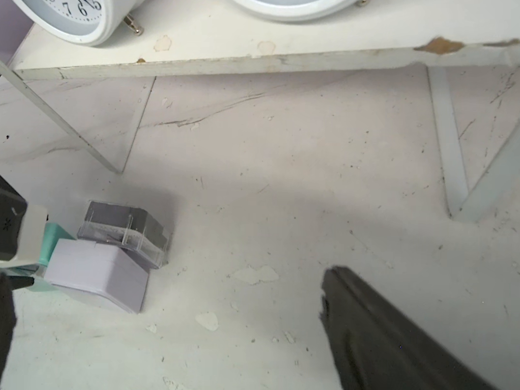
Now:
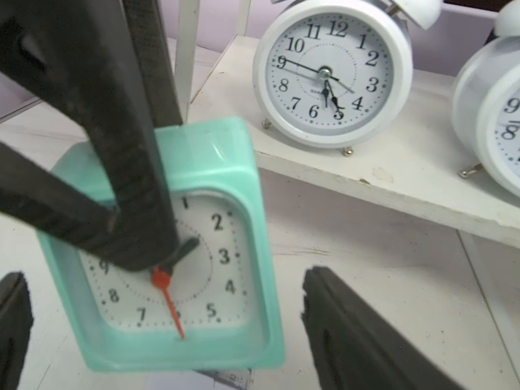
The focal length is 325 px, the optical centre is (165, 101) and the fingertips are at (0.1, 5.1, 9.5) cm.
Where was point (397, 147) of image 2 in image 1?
[195, 0]
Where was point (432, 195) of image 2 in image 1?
[200, 48]
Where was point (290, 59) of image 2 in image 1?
out of view
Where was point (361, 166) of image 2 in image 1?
[147, 43]
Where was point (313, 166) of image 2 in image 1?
[101, 63]
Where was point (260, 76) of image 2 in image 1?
[16, 2]
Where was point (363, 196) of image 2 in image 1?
[148, 74]
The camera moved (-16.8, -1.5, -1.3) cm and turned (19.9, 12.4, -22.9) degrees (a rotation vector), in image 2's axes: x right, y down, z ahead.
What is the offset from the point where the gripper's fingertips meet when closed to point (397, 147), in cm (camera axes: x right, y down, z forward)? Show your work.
Match in image 1: (195, 0)
Lens distortion: small
With the camera's turn undone = (195, 0) rotated by (-19.9, -12.4, 22.9) degrees = (139, 119)
Disparity in x = 139 - 397 = -258 px
Pixels from centre = 139 - 165 = -26 px
Depth = (focal length · move right - pixels from centre · move ahead) / disparity = (325 · (-16.8) - (-26) · (-1.3)) / (-258) = (-5460 - 33.8) / (-258) = -5493.8 / (-258) = 21.3 cm
Right of the camera ≈ 15.3 cm
Down from the camera ≈ 2.8 cm
Offset = (right, down, depth) - fingertips = (15.3, 2.8, 21.3) - (0.1, 5.1, 9.5) = (15.2, -2.3, 11.8) cm
Between the fingers? no
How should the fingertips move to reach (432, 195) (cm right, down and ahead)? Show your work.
Match in image 1: (200, 48)
Lens distortion: small
With the camera's turn undone = (200, 48) rotated by (-19.9, -12.4, 22.9) degrees = (126, 163)
Disparity in x = 126 - 432 = -306 px
Pixels from centre = 126 - 165 = -39 px
Depth = (focal length · move right - pixels from centre · move ahead) / disparity = (325 · (-16.8) - (-39) · (-1.3)) / (-306) = (-5460 - 50.7) / (-306) = -5510.7 / (-306) = 18.0 cm
Right of the camera ≈ 14.8 cm
Down from the camera ≈ 4.9 cm
Offset = (right, down, depth) - fingertips = (14.8, 4.9, 18.0) - (0.1, 5.1, 9.5) = (14.7, -0.2, 8.5) cm
Between the fingers? no
